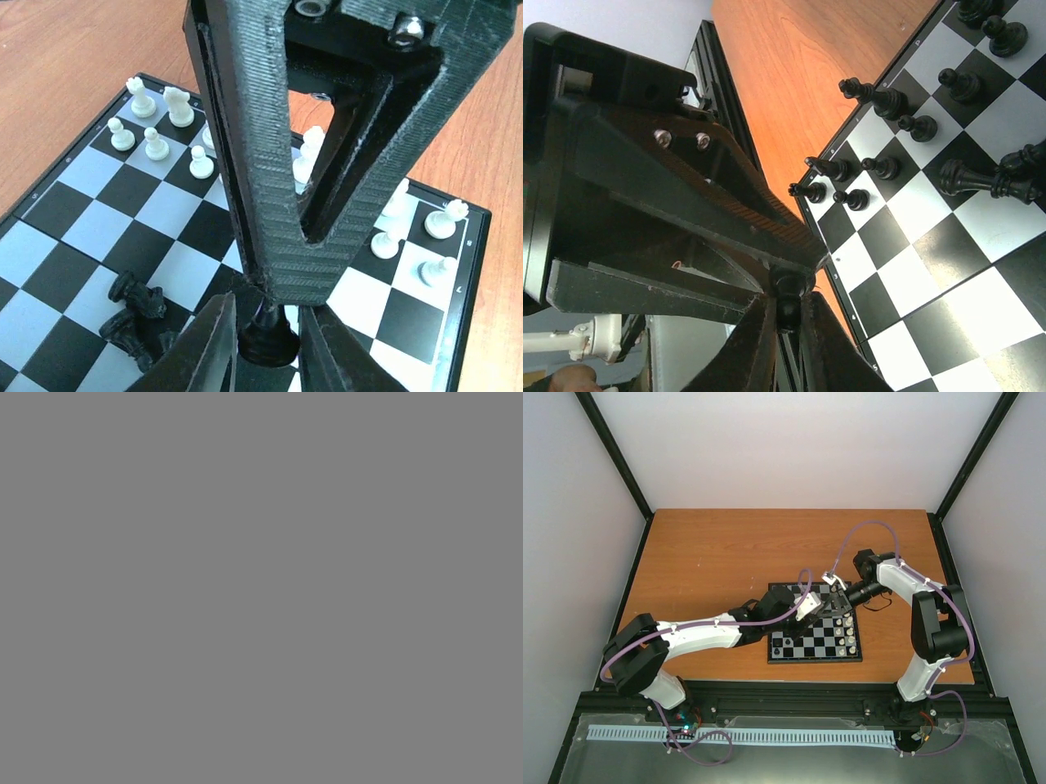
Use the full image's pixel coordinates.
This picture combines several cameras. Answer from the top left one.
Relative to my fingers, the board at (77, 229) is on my left.
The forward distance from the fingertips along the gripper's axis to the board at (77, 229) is 0.116 meters.
